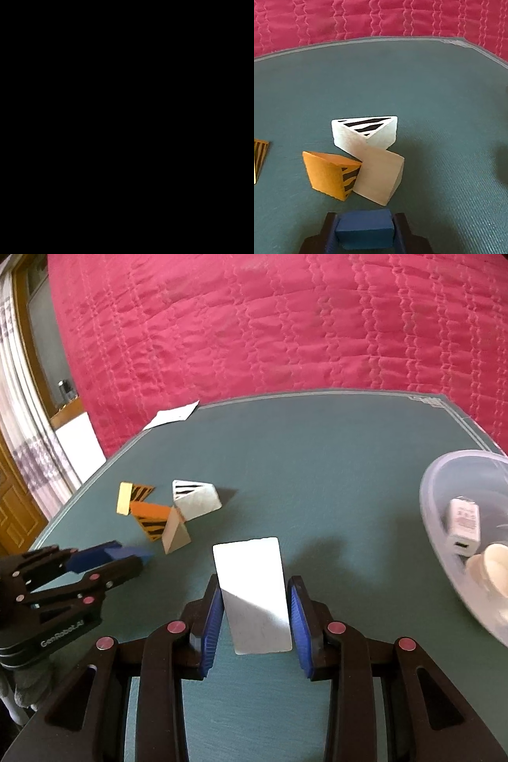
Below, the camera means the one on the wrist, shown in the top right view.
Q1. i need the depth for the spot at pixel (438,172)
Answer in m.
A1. About 0.180 meters.

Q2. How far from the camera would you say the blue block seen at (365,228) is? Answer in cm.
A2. Depth: 9.8 centimeters.

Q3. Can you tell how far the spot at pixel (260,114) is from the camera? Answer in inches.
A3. Looks like 10.0 inches.

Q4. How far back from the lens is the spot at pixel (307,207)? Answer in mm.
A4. 147 millimeters, roughly.

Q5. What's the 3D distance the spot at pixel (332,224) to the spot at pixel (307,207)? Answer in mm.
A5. I get 58 millimeters.

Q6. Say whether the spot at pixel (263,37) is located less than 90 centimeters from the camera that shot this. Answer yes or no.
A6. Yes

